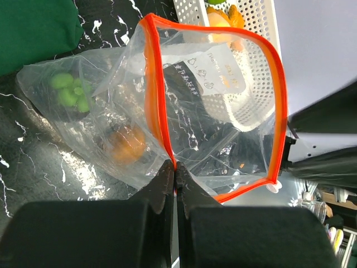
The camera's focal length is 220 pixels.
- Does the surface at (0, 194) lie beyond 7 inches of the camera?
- Yes
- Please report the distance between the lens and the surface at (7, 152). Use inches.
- It's 10.2 inches away.
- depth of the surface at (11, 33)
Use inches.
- The camera is 9.3 inches from the surface at (11, 33).
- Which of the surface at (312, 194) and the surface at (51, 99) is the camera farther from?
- The more distant is the surface at (312, 194).
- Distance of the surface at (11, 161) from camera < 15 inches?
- Yes
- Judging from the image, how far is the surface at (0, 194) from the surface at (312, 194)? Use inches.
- ~44.4 inches
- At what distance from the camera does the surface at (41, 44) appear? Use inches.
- Estimated at 10.1 inches.
